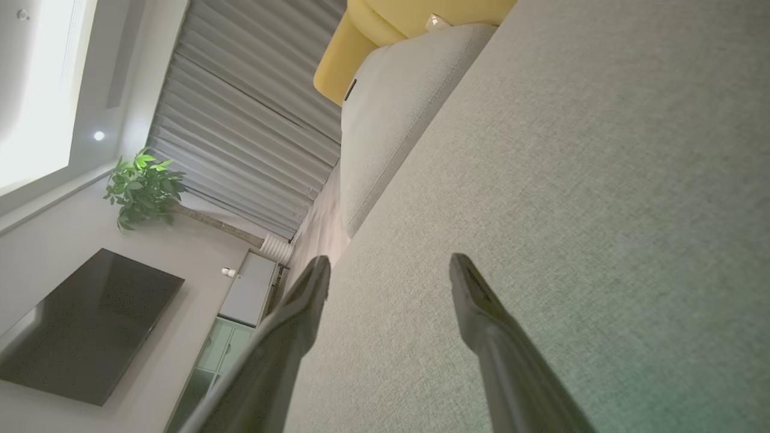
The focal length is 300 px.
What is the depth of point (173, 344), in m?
2.42
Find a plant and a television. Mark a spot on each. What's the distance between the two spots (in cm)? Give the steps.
Plant: at (141, 186), depth: about 293.3 cm
Television: at (85, 325), depth: about 204.1 cm
Difference in the image plane: about 119.5 cm
Depth difference = 293.3 - 204.1 = 89.2 cm
Straight-line distance = sqrt(difference in the image plane^2 + depth difference^2) = sqrt(119.5^2 + 89.2^2) = 149.1 cm
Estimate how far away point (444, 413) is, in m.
0.18
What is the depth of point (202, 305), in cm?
283.1
